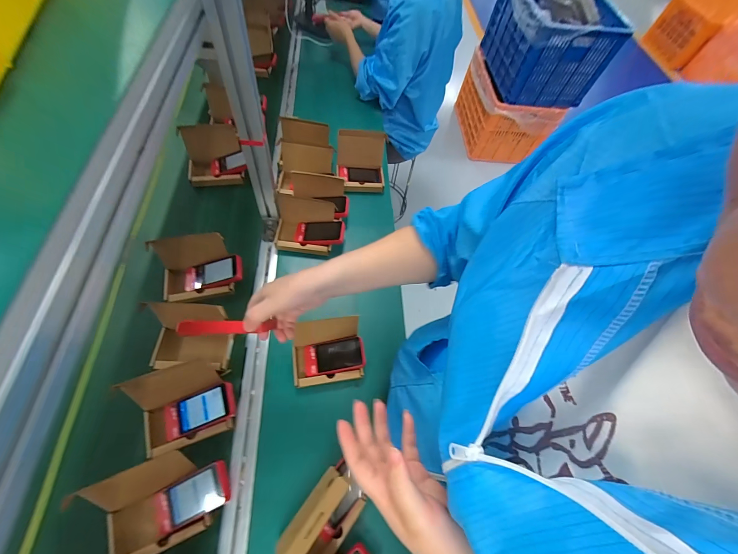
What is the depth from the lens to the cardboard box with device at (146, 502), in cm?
48.7
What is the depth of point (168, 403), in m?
0.50
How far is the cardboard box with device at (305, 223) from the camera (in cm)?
74.9
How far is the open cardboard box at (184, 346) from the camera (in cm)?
60.4
